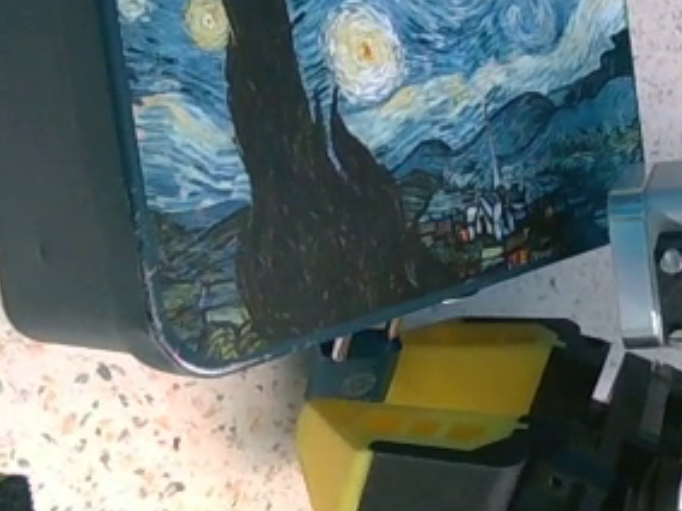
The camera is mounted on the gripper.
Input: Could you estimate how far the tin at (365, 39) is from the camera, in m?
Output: The tin at (365, 39) sits about 0.211 metres away.
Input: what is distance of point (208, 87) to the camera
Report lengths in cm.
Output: About 18.6 centimetres from the camera.
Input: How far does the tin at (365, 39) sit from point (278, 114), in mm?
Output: ~31 millimetres
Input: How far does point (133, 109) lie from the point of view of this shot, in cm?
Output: Roughly 17.6 centimetres.
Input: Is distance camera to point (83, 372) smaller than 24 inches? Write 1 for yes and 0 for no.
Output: 1
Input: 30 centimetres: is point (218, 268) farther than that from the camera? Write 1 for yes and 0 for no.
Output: 0
